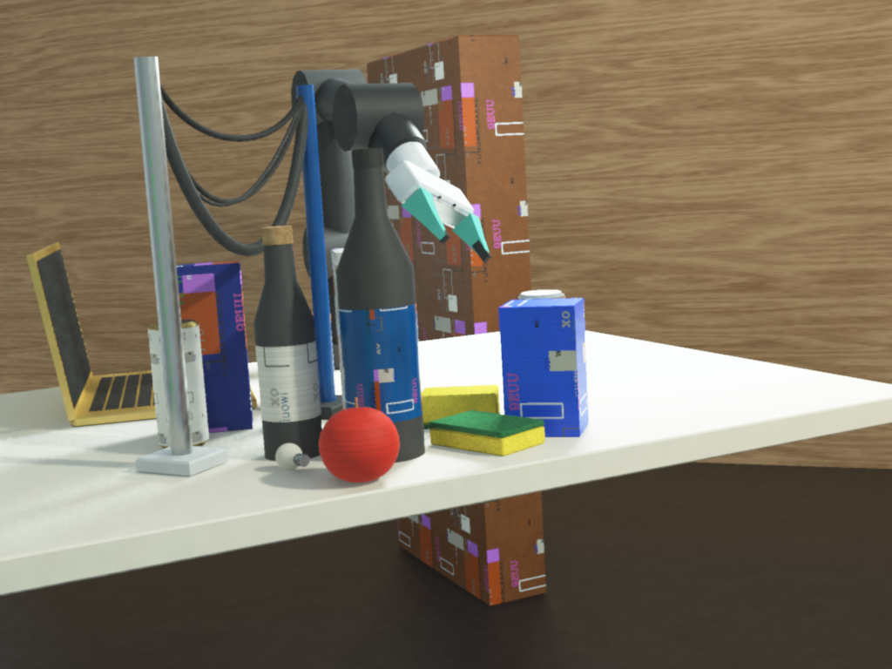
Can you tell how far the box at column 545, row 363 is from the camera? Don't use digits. One hundred eighteen centimetres
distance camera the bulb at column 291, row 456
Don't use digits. One hundred ten centimetres
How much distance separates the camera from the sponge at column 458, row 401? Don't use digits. One hundred twenty-five centimetres
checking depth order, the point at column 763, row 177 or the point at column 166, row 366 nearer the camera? The point at column 166, row 366
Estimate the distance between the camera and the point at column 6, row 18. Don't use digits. Five hundred forty-five centimetres
